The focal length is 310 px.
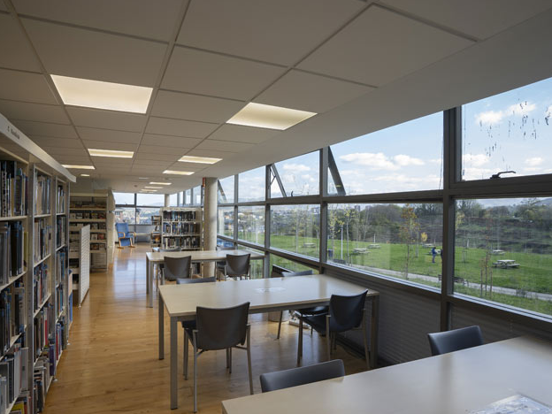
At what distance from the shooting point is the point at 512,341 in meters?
2.12

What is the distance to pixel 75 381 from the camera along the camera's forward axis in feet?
9.03

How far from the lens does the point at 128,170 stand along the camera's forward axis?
6.25 m

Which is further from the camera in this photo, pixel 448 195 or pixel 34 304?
pixel 448 195

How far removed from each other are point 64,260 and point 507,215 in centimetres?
427

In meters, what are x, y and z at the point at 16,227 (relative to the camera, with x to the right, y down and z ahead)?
(-1.48, 0.12, 1.69)

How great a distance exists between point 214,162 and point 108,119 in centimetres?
238

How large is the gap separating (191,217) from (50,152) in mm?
4265

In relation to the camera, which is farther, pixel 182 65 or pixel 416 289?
pixel 416 289

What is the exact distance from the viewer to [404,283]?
10.2ft

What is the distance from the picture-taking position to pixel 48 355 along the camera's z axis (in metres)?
2.53

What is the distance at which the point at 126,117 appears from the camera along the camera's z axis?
8.73 ft

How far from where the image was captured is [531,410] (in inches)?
53.8

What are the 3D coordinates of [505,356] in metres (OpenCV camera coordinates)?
(1.34, 0.88, 1.89)

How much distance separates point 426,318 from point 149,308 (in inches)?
161

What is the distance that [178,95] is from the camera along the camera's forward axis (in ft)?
7.12

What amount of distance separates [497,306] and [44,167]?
12.2ft

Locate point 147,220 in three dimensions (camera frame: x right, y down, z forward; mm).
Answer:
(-6948, 742, 16307)

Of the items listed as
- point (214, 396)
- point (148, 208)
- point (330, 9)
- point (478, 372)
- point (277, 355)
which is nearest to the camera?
point (330, 9)

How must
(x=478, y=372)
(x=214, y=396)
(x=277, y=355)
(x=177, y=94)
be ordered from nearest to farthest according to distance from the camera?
(x=478, y=372) → (x=177, y=94) → (x=214, y=396) → (x=277, y=355)

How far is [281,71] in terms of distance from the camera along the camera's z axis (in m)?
1.81

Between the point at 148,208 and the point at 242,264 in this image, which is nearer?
the point at 242,264

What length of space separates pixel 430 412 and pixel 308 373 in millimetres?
545
